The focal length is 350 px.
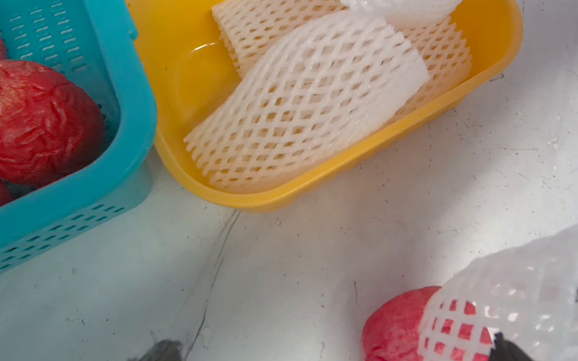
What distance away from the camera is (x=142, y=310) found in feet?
0.763

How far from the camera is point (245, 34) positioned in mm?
237

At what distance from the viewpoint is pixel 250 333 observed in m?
0.224

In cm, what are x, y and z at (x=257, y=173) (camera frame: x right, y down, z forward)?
(-1.7, -0.4, 20.3)

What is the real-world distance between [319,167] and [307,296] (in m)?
0.088

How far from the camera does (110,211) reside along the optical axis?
0.738 ft

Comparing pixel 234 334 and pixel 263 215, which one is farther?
pixel 263 215

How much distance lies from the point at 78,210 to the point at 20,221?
18 millimetres

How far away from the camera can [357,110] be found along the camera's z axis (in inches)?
6.91

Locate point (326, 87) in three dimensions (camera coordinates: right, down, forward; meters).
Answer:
(0.019, -0.043, 0.170)

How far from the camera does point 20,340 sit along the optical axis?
0.232 m

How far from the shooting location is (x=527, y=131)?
0.254 meters

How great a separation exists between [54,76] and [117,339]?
149 mm

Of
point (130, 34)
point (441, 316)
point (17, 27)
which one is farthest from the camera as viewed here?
point (17, 27)

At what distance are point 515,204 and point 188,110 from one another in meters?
0.248

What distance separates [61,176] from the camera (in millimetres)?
235

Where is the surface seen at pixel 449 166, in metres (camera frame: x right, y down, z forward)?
(0.121, -0.010, 0.249)

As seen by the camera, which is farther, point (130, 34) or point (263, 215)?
point (263, 215)

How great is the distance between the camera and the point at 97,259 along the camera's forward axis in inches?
9.58

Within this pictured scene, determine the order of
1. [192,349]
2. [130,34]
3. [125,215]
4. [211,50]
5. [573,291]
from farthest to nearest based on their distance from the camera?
[211,50], [125,215], [192,349], [130,34], [573,291]

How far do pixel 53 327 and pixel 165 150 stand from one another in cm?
12.8

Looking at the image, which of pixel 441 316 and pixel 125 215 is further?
pixel 125 215

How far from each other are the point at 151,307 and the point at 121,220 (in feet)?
0.189
